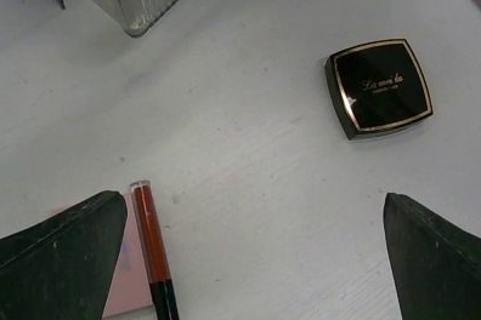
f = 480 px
Using top-left origin pixel coordinates, which of the pink palette or the black square compact has the maximum vertical coordinate? Format: JSON
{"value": "the pink palette"}

Seen from the camera, does reaching the black square compact from its left put the hand between the red-and-black tube and the black square compact? Format: JSON
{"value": "yes"}

To separate the black square compact from the pink palette by inserting the gripper between them, on which side of the black square compact does it enter in the image, left or right? Format: JSON
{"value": "left"}

